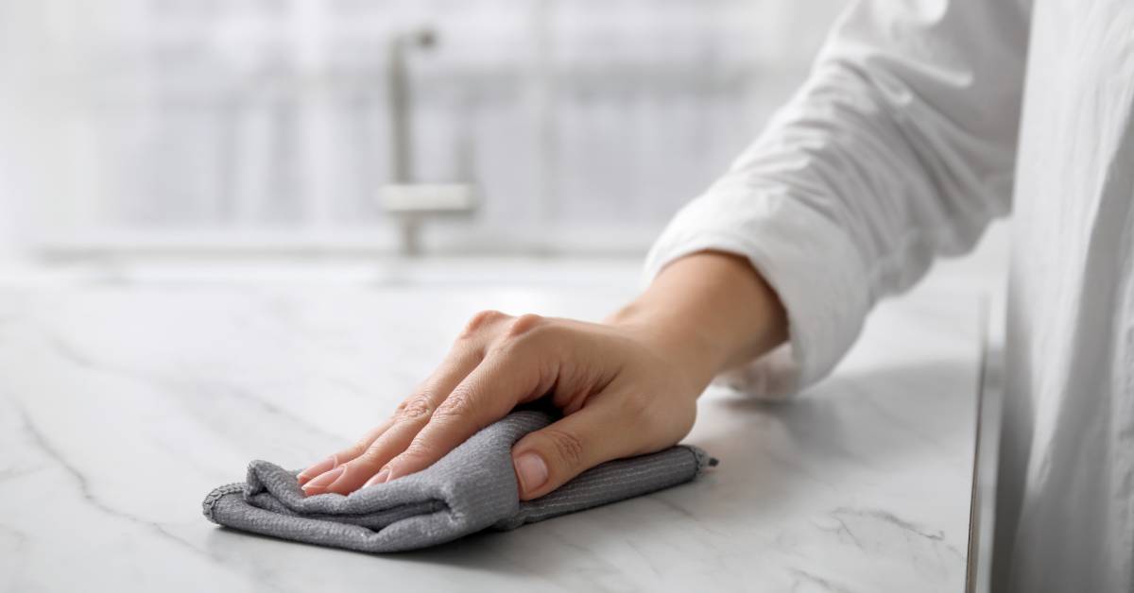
Is it the folded cloth at [438, 497] or the faucet at [402, 156] that's closer to the camera?
Pretty sure it's the folded cloth.
What is the real-world size of the folded cloth at [438, 497] at its longest?
close to 0.19 meters
